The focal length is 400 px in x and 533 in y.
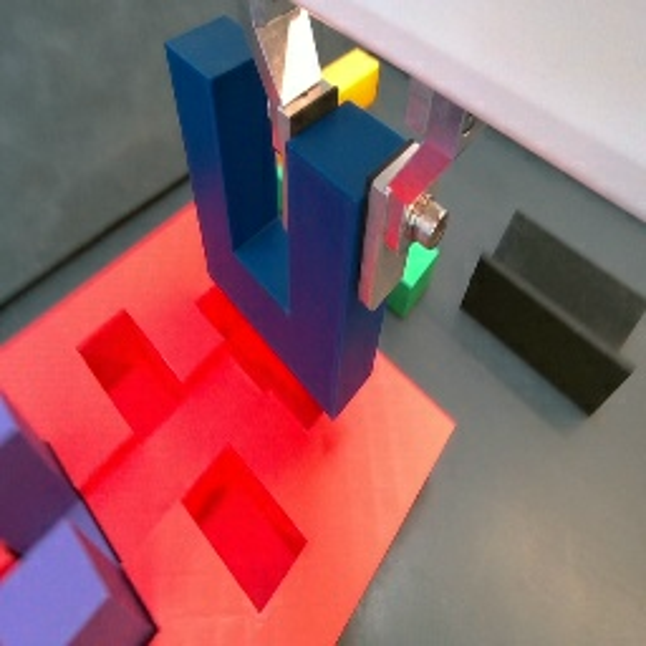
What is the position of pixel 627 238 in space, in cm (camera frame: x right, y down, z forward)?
(32.8, -6.9, 41.1)

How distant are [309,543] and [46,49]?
0.364m

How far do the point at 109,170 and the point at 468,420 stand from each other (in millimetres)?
351

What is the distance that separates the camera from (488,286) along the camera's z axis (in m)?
0.321

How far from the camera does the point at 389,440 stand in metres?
0.229

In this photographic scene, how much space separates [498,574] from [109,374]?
277mm

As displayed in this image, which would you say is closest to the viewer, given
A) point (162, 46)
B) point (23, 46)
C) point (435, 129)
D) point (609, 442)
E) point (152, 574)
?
point (435, 129)

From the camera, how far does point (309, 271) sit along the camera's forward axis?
0.150 metres

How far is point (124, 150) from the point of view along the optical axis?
1.209ft

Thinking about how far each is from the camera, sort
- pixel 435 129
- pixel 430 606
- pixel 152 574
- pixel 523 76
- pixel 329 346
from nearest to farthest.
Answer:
pixel 523 76 < pixel 435 129 < pixel 329 346 < pixel 152 574 < pixel 430 606

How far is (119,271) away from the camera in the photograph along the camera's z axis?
0.275m

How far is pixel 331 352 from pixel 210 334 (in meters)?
0.119

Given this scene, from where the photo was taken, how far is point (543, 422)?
303 mm

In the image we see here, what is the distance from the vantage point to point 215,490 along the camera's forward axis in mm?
247

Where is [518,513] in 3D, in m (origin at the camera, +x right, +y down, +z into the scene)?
(0.139, 0.096, 0.268)

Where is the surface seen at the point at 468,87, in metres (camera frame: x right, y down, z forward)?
(0.027, -0.032, 0.070)

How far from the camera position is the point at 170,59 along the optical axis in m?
0.158

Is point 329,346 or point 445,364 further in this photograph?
point 445,364

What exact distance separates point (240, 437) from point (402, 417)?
0.314 ft

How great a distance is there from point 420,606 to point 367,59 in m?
0.448

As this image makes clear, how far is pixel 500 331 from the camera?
1.090 feet

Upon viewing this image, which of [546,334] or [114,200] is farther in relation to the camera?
[114,200]

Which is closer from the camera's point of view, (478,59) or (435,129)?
(478,59)
